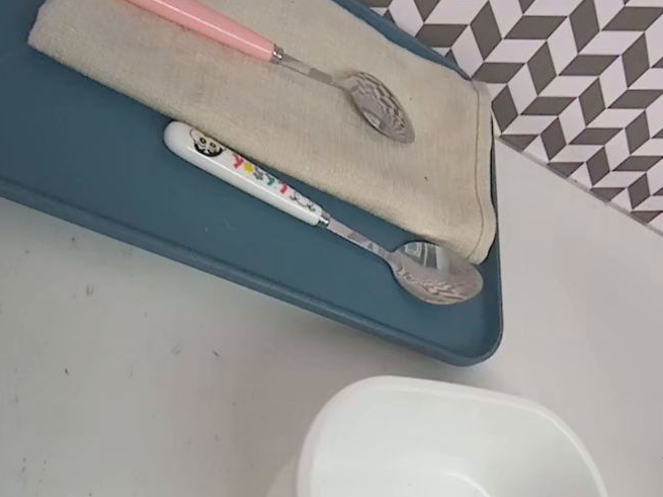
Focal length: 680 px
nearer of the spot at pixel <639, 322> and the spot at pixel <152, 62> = spot at pixel <152, 62>
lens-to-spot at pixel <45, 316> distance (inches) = 11
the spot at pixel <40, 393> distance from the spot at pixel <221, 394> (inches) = 3
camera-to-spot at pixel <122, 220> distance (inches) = 13
